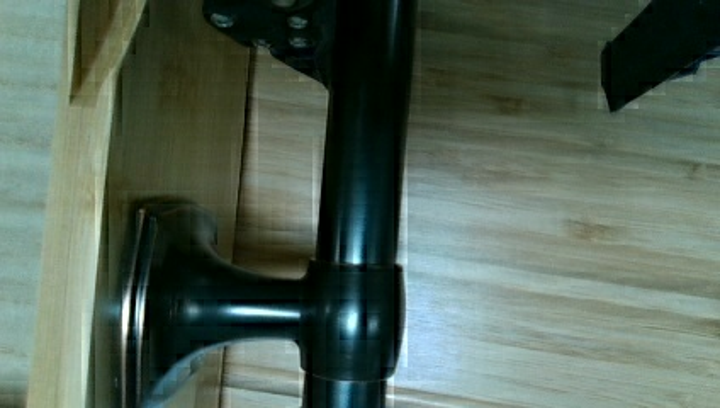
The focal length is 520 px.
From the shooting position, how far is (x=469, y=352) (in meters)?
0.206

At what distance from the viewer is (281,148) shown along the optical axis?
20.8 cm

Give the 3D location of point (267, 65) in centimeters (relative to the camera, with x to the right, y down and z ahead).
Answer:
(-4.0, -5.3, 21.0)

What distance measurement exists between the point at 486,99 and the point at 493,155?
2.3 centimetres

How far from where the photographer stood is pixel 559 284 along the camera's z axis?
206 millimetres

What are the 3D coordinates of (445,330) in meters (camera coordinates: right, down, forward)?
(0.031, 0.052, 0.207)

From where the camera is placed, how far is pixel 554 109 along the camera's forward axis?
208mm

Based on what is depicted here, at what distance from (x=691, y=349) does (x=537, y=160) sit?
0.308ft

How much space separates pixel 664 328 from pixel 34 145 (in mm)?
258

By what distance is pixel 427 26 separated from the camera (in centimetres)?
21.0

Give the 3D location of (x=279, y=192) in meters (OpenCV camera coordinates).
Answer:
(-0.035, -0.002, 0.208)

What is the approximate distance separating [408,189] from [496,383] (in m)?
0.083

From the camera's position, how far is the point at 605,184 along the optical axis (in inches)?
8.14

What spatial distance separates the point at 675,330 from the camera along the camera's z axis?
20.4 cm

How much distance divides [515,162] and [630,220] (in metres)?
0.050

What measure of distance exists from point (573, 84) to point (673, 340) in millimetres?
107

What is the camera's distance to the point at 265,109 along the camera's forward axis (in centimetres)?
20.9

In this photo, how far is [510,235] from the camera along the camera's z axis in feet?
0.681
